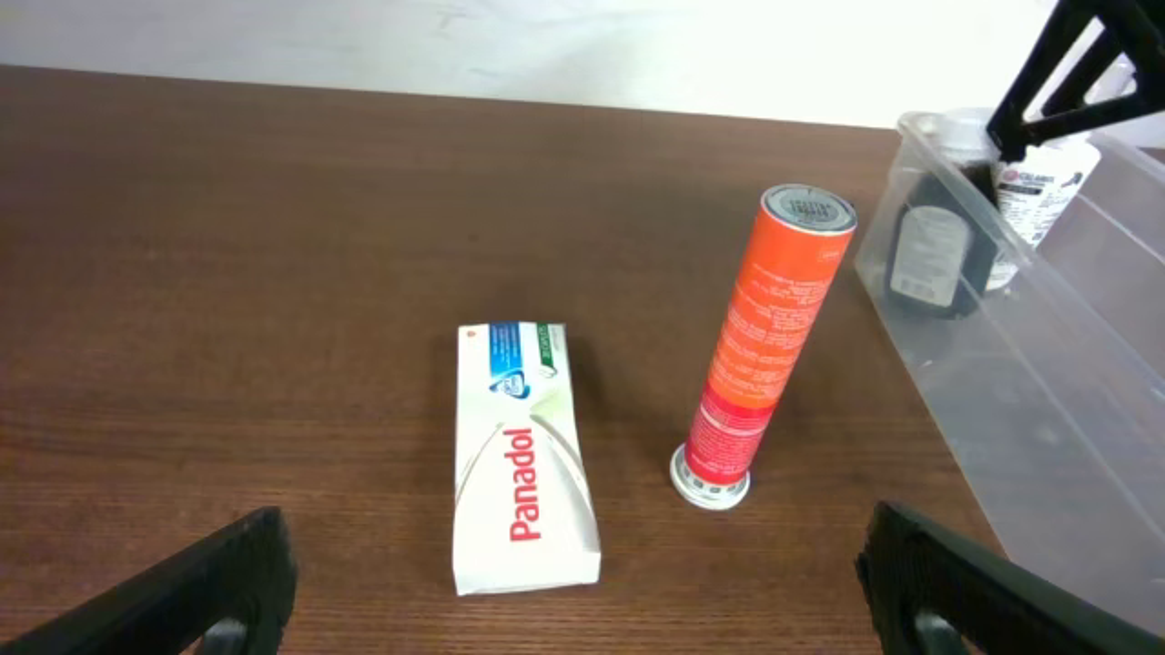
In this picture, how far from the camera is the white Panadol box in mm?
Approximately 211 mm.
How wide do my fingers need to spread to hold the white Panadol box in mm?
Approximately 47 mm.
